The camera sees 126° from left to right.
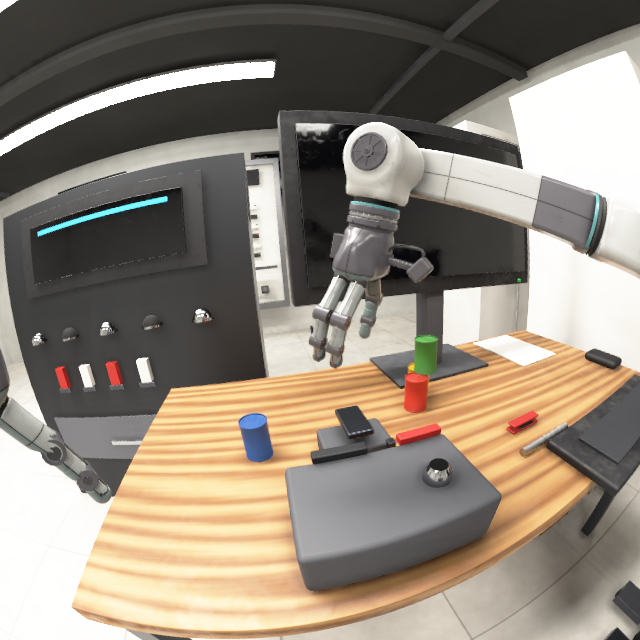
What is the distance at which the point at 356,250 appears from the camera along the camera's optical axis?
0.303 meters

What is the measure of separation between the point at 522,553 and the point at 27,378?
18.781ft

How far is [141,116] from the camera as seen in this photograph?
2515mm

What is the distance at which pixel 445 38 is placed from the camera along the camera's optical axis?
149.6 centimetres

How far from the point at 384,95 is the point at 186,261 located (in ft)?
10.814

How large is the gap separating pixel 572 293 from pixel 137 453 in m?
1.864

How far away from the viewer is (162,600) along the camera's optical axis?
226 millimetres

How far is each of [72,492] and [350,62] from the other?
4262 millimetres

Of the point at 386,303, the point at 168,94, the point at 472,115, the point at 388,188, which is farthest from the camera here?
the point at 386,303

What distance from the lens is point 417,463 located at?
0.389m

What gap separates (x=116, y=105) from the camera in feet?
6.804

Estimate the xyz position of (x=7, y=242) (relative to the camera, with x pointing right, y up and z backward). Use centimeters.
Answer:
(-152.4, 37.8, -79.5)

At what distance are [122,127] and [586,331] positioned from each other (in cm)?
492.2

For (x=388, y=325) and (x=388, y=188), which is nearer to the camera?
(x=388, y=188)

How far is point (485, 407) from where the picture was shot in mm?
664

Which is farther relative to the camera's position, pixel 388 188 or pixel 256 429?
pixel 256 429

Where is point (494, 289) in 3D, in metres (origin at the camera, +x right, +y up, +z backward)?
(1.276, 0.223, -1.868)

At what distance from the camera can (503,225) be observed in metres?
0.861

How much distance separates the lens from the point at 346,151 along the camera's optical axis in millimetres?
295

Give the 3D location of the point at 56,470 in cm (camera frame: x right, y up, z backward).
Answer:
(-184.2, -105.2, -124.9)

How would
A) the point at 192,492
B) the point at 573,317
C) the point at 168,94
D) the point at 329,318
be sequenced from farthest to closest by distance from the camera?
the point at 168,94
the point at 573,317
the point at 192,492
the point at 329,318

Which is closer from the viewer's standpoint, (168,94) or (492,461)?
(492,461)

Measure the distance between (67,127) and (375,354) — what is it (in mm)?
4725
